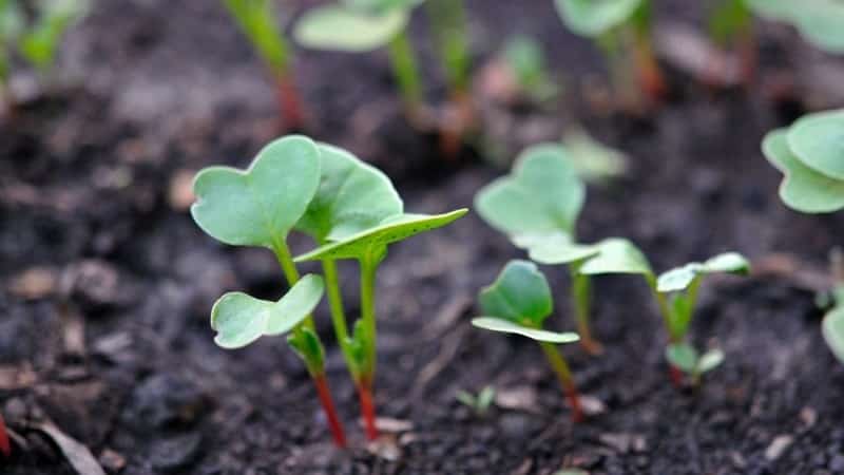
Operator: Estimate how far from the lens the heart-shaped leaf located at (x=381, y=235) is. Use a full sentence.
Robot: From where the picture was taken, the heart-shaped leaf located at (x=381, y=235) is about 7.3 inches away.
Operator: Estimate how far from the lens the red stem located at (x=330, y=411) is. Use a full sentence.
Robot: From where the picture was taken, the red stem located at (x=330, y=411) is about 8.2 inches away.
Operator: Estimate how far from the lens the young seedling sprout located at (x=269, y=227) is. Use a full sentence.
Robot: From where the picture was taken, the young seedling sprout located at (x=269, y=227) is about 7.7 inches away.
Operator: Estimate how far from the lens the green stem located at (x=368, y=314) is. Use a full sentence.
Robot: From where the picture was taken, the green stem located at (x=368, y=314) is about 8.0 inches away.
Operator: Estimate how far from the lens the spot at pixel (x=55, y=184) is. Use a full sentence.
Robot: From where the picture was taken, the spot at pixel (x=55, y=184) is about 10.3 inches away.
Operator: Estimate how far from the lens the spot at pixel (x=167, y=170) is. Use a full sentence.
Robot: From where the picture was taken, the spot at pixel (x=167, y=170) is about 10.5 inches away.
Operator: What depth would a depth sensor at the camera report for the spot at pixel (x=172, y=233)? Use a full sentence.
Robot: The spot at pixel (x=172, y=233) has a depth from the camera of 10.1 inches.
Operator: At what distance from the camera does the spot at pixel (x=785, y=327) appear? Use a full sentence.
Robot: The spot at pixel (x=785, y=327) appears at a camera distance of 9.1 inches.
